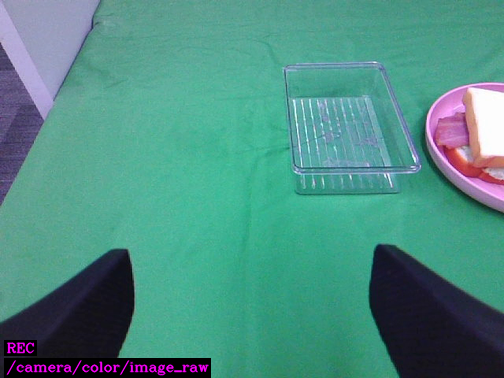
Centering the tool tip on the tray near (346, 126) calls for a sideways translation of 133 millimetres to the right.
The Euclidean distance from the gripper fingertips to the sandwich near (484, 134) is 405 millimetres.
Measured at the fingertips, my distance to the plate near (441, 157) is 384 millimetres.
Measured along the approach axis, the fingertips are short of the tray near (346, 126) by 399 millimetres.
